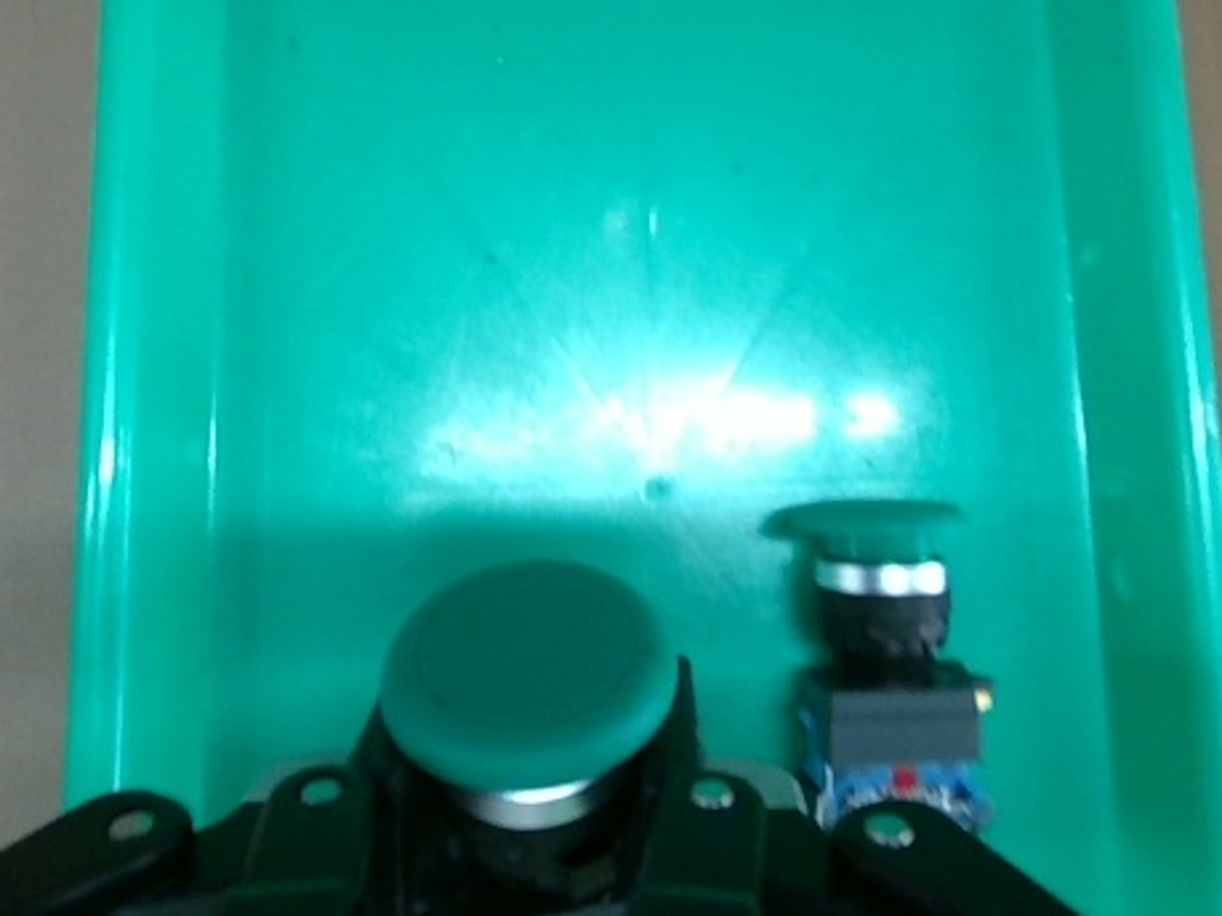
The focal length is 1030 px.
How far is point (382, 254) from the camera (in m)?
0.253
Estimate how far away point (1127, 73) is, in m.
0.250
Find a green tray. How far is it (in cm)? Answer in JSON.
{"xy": [613, 174], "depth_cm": 25.9}
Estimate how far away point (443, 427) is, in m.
0.248
